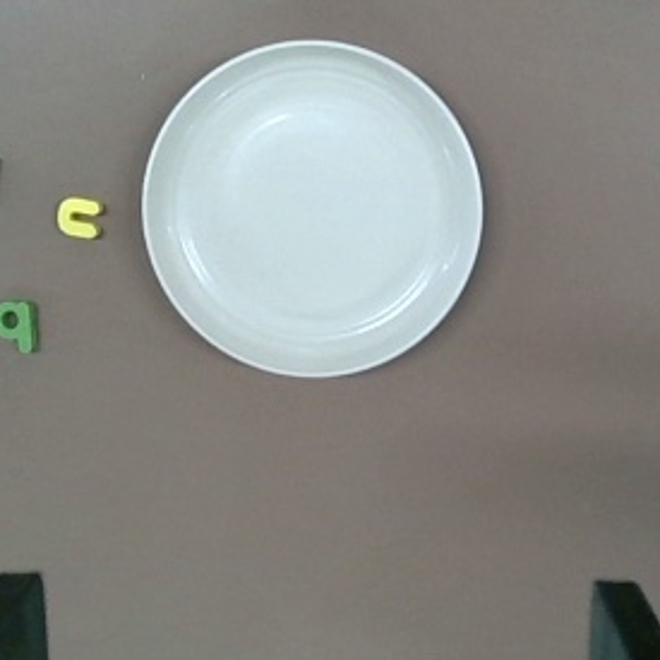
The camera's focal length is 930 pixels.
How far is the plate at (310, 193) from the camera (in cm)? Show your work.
True size ≈ 19.8 cm
Edge pixels: (142, 208), (481, 208)
Size in pixels = 481 - 142 = 339 px
Distance from the camera = focal length × true size / size in pixels = 930 × 19.8 / 339 = 54.3 cm
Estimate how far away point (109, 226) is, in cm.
56.7
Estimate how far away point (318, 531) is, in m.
0.603
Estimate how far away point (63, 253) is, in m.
0.569
